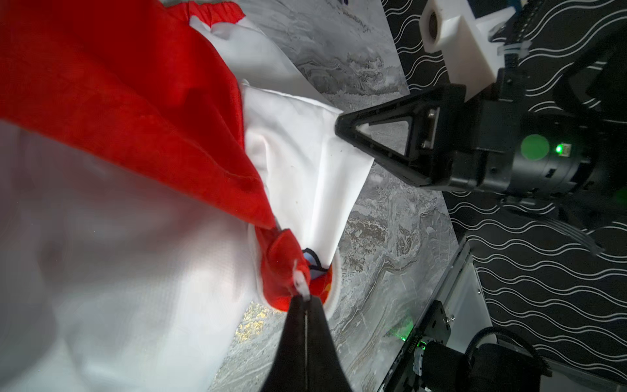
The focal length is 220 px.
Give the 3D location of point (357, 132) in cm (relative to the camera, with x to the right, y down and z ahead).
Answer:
(3.9, -3.9, 17.6)

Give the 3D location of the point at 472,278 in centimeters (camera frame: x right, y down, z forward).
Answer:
(39.6, 21.1, 52.9)

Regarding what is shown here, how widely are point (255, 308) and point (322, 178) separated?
14.4 centimetres

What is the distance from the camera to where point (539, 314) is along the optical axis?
48.1 centimetres

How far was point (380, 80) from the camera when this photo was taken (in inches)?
16.15

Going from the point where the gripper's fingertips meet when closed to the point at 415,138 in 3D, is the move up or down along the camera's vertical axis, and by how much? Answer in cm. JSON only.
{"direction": "up", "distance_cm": 8.3}

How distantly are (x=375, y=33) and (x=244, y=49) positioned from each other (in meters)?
0.312

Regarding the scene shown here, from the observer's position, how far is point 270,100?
167 mm

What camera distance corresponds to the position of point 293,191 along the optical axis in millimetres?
176

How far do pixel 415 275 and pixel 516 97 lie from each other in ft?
1.147

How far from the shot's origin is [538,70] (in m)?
0.360

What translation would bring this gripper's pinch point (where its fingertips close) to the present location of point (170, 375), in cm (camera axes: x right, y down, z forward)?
(-7.9, 5.2, 3.2)

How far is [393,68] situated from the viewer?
0.440 m

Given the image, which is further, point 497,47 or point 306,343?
point 497,47

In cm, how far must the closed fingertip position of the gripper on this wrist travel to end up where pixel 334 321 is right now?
22.0

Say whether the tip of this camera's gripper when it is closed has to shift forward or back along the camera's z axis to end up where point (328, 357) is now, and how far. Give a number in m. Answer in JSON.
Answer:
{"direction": "back", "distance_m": 0.030}

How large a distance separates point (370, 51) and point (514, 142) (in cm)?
35.0

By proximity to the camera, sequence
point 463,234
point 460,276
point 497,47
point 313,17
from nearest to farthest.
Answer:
1. point 497,47
2. point 313,17
3. point 460,276
4. point 463,234

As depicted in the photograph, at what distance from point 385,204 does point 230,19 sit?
320 mm

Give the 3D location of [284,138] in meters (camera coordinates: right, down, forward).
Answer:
(-0.019, -0.034, 0.170)

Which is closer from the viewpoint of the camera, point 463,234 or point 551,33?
point 551,33

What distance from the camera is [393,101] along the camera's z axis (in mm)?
166

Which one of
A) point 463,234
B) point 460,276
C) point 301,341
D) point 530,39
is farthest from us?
point 463,234

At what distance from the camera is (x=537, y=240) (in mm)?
437

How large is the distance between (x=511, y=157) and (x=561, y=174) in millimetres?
47

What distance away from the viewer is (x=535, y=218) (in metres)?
0.426

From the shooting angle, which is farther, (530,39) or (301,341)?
(530,39)
